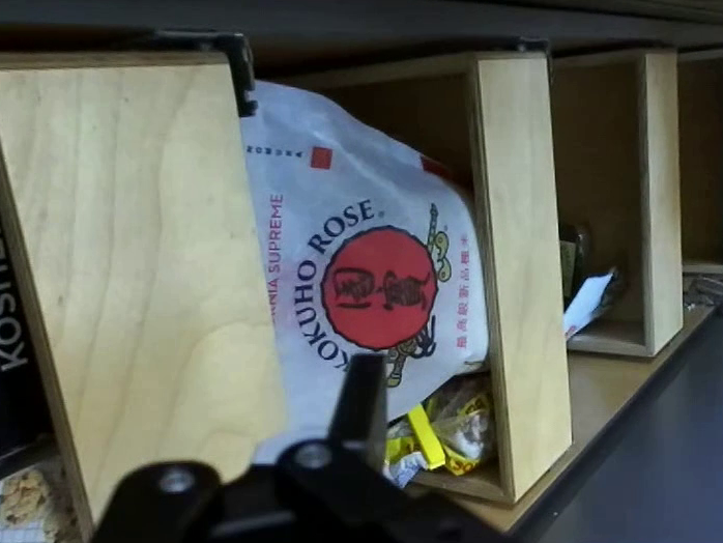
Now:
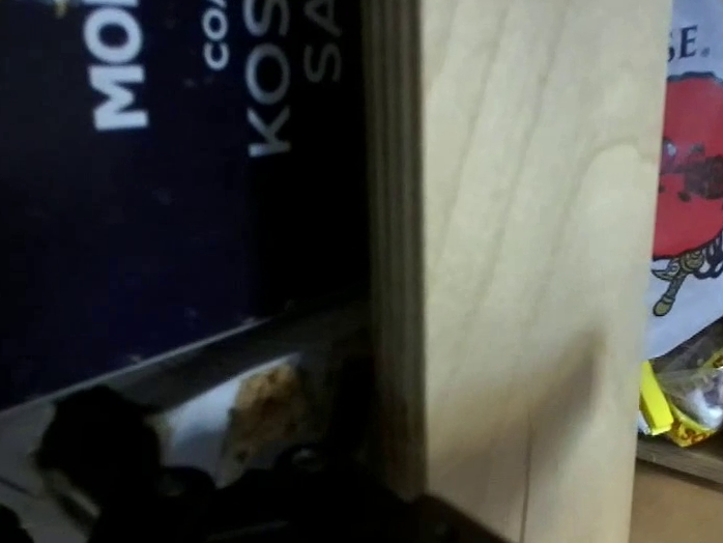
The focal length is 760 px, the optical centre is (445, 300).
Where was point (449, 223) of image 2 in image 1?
[83, 399]
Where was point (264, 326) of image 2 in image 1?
[28, 449]
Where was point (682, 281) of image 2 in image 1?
[403, 361]
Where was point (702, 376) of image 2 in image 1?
[460, 421]
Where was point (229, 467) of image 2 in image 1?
[2, 525]
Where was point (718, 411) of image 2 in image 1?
[475, 446]
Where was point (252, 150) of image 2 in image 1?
[3, 368]
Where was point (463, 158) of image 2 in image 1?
[87, 368]
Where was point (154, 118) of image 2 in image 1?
out of view
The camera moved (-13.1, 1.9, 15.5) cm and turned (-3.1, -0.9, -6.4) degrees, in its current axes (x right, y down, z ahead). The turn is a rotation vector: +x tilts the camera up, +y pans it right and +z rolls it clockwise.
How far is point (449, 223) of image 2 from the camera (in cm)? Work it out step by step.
Same point in image 1: (83, 399)
Lens distortion: small
Corrected for the turn = (83, 399) rotated by (3.1, 0.9, 6.4) degrees = (93, 317)
Disparity in x = 93 - 449 = -356 px
Pixels from centre = 93 - 445 = -352 px
Depth = (focal length · move right - pixels from centre · move ahead) / disparity = (760 · (-13.1) - (-352) · 15.5) / (-356) = (-9956 - (-5456)) / (-356) = -4500 / (-356) = 12.6 cm
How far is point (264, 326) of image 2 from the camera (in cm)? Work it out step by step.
Same point in image 1: (28, 449)
Lens distortion: small
Corrected for the turn = (28, 449) rotated by (3.1, 0.9, 6.4) degrees = (35, 360)
Disparity in x = 35 - 264 = -229 px
Pixels from centre = 35 - 445 = -410 px
Depth = (focal length · move right - pixels from centre · move ahead) / disparity = (760 · (-13.1) - (-410) · 15.5) / (-229) = (-9956 - (-6355)) / (-229) = -3601 / (-229) = 15.7 cm
